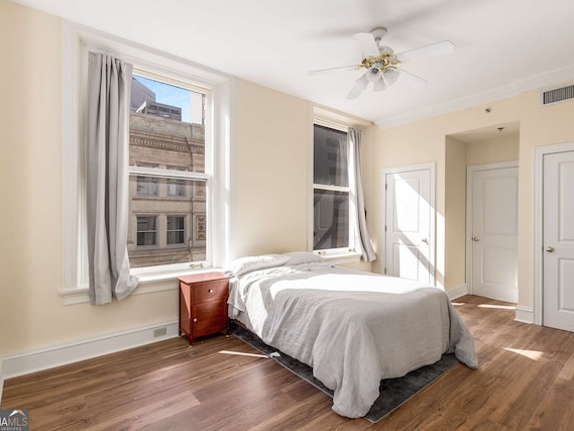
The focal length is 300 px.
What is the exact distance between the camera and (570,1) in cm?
228

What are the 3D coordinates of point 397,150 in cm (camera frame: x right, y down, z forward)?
(182, -106, 497)

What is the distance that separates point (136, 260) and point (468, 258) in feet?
15.8

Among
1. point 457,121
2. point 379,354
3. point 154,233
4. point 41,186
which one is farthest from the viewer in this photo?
point 457,121

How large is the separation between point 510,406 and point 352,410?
1.09 metres

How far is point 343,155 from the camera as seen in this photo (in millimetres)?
5147

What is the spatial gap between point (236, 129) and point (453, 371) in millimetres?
3205

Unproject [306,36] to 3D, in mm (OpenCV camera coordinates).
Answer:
(176, -1633, 2773)

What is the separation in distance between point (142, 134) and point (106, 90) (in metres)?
0.54

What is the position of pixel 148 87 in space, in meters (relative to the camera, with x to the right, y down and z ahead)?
(-1.48, -1.38, 3.26)

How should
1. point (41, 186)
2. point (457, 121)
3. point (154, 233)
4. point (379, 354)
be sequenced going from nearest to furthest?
point (379, 354)
point (41, 186)
point (154, 233)
point (457, 121)

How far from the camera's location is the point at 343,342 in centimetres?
202

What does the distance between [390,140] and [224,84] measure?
115 inches

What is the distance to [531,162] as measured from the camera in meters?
3.64

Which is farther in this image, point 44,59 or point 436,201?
point 436,201

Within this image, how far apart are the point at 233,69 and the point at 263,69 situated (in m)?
0.34

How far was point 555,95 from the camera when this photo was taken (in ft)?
11.3

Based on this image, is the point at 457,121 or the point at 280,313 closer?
the point at 280,313

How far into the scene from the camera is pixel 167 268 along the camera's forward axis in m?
3.33

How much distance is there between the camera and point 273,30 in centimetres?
269

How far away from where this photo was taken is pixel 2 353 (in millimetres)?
2319

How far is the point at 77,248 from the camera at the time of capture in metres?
2.65

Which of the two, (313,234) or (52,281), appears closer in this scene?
(52,281)
